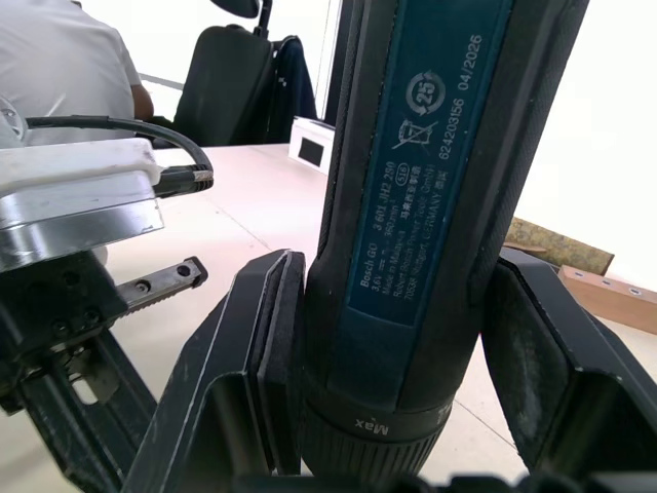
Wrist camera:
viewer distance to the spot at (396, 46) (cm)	6
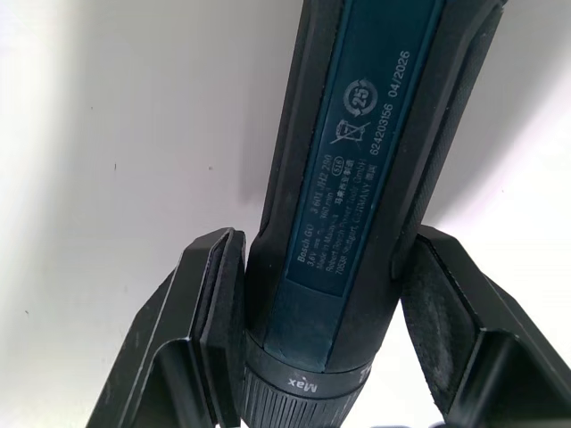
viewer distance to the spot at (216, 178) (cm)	10
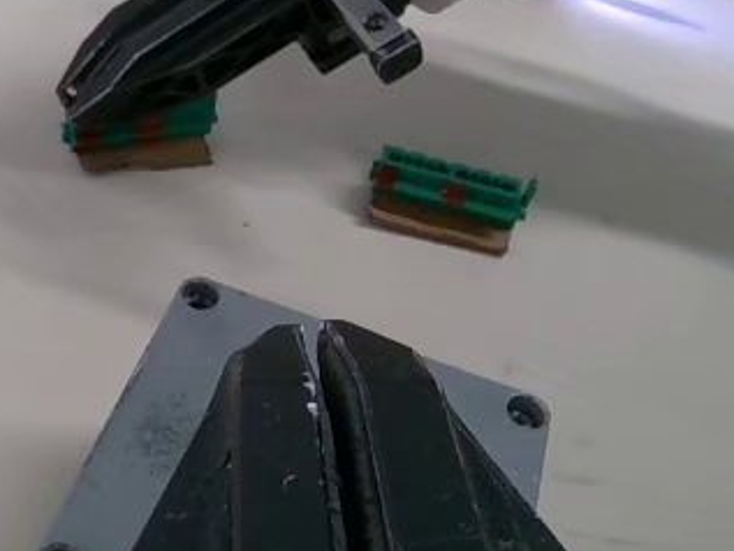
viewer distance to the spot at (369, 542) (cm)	6
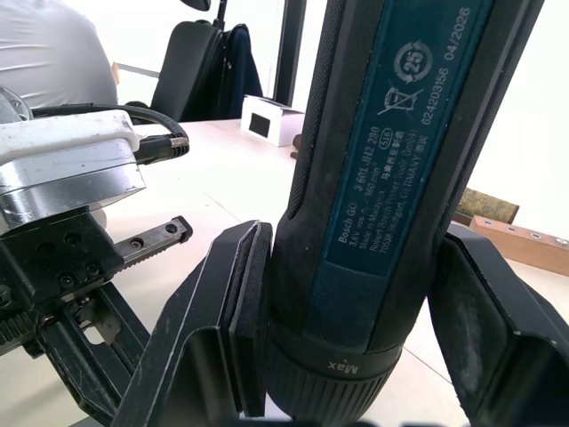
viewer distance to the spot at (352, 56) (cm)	6
